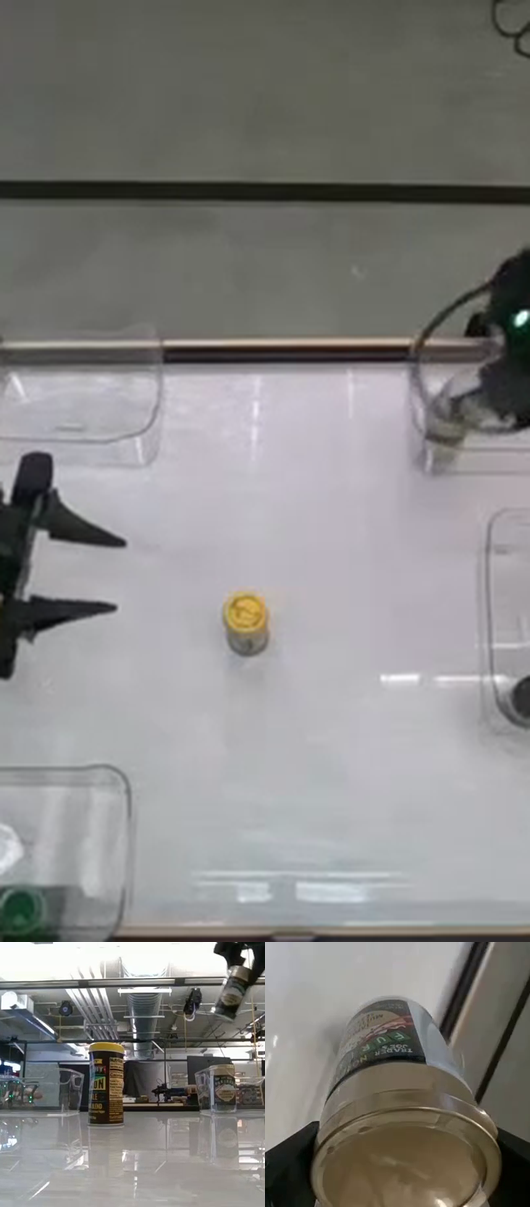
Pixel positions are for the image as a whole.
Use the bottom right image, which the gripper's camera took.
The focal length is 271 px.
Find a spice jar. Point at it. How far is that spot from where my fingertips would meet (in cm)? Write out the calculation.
Where the fingertips would meet: at (403, 1136), depth ≈ 10.9 cm
Spice jar: at (399, 1121), depth ≈ 7.7 cm
Forward = object depth - fingertip depth = 7.7 - 10.9 = -3.2 cm
Right of the fingertips ≈ -0.4 cm
Down from the fingertips ≈ -1.0 cm
Distance = sqrt(forward^2 + right^2 + down^2) = sqrt((-3.2)^2 + (-0.4)^2 + (-1.0)^2) = 3.4 cm
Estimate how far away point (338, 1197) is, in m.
0.091
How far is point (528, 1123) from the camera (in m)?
2.140
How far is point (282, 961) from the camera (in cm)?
32.9
